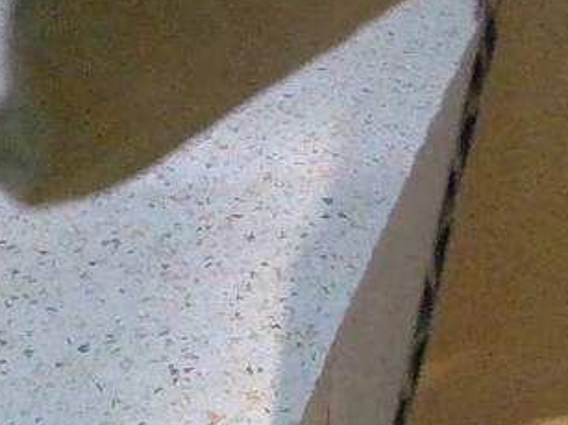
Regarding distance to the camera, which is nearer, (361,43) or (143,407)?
(143,407)

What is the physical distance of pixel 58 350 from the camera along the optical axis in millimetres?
214

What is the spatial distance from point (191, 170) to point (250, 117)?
1.79 inches

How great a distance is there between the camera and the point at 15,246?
0.241 m

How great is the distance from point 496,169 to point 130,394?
0.540 ft

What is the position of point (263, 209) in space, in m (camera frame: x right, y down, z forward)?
(-0.007, -0.001, 0.272)

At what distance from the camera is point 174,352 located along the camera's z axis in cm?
22.0

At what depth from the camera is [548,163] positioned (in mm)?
68

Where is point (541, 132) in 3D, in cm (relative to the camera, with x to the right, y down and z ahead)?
(2.3, -0.7, 6.4)

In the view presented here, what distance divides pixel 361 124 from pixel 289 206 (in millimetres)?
68

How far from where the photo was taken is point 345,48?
37.0 cm

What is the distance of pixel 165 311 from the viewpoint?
9.09 inches

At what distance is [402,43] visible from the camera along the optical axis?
1.257 ft

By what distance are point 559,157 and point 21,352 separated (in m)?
0.183

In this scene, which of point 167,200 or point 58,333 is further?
point 167,200

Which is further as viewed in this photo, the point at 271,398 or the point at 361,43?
the point at 361,43

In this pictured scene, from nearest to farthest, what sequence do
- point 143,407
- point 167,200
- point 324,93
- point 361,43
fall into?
1. point 143,407
2. point 167,200
3. point 324,93
4. point 361,43

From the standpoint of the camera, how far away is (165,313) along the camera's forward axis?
0.230m

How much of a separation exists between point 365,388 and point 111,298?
0.564 ft

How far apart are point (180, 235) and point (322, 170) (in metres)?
0.070

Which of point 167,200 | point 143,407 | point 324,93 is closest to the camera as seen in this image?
point 143,407

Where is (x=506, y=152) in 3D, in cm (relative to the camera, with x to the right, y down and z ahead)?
(2.0, -0.5, 6.4)

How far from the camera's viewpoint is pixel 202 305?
234 millimetres
